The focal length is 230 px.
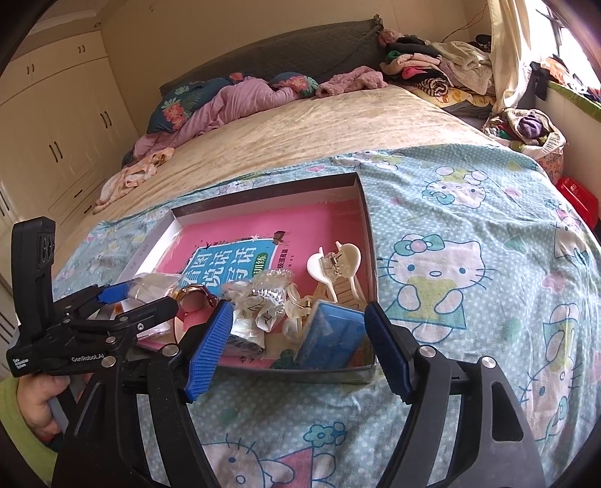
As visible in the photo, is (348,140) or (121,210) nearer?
(348,140)

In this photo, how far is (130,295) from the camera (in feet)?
0.603

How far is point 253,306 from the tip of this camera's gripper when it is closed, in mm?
39

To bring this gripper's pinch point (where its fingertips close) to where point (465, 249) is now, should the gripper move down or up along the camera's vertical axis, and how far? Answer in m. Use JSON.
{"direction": "up", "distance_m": 0.033}

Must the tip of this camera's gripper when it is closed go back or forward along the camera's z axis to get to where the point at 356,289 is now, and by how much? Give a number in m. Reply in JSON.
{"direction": "forward", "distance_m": 0.023}

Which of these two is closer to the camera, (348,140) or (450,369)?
(450,369)

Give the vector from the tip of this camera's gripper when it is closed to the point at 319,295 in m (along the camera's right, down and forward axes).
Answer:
(0.014, -0.002, 0.027)

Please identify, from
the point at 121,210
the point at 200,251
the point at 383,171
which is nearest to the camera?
the point at 200,251

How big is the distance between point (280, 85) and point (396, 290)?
1.505 meters

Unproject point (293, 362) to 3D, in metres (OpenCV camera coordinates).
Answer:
(-0.003, 0.085, 0.154)

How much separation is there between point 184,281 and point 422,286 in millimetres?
251

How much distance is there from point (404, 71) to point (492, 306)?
157.5cm

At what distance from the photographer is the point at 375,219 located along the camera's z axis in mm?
247

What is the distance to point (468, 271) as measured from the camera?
0.522 ft

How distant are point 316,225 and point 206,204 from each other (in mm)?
178

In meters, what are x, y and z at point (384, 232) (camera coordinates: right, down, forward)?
(0.088, -0.014, 0.226)

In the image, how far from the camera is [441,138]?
1.267 feet

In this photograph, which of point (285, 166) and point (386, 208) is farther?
point (285, 166)

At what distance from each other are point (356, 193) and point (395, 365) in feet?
0.776

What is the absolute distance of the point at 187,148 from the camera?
1.063m

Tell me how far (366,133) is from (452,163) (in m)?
0.262

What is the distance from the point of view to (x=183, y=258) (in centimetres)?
29.0

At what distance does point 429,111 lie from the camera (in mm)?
562

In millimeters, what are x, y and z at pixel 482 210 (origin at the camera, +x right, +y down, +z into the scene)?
(220, -43, 209)

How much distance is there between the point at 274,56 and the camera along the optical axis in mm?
1417

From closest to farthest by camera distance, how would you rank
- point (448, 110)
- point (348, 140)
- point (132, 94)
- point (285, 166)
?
point (285, 166), point (348, 140), point (448, 110), point (132, 94)

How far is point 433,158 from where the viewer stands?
12.57 inches
